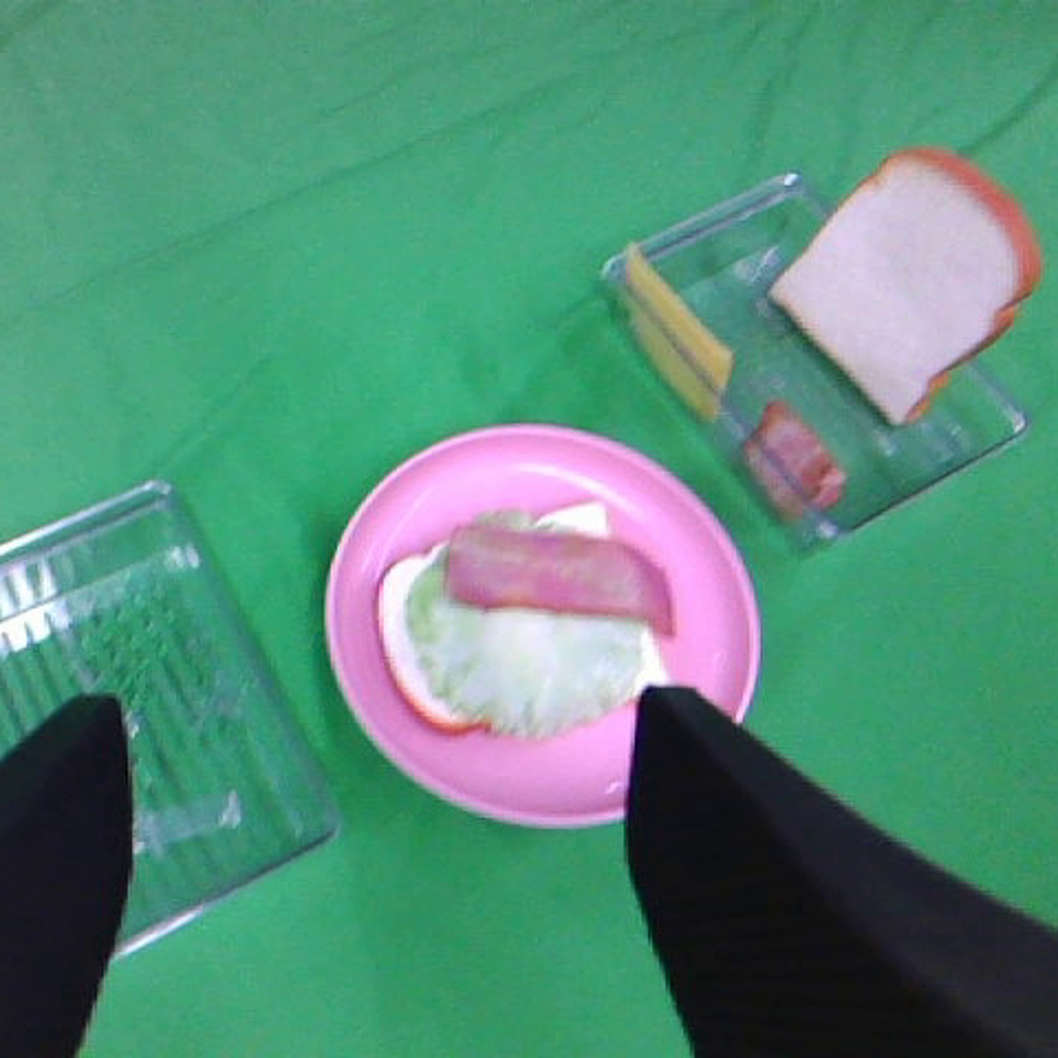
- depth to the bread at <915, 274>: 0.516 m.
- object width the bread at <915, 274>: 0.113 m.
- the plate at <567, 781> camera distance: 0.475 m.
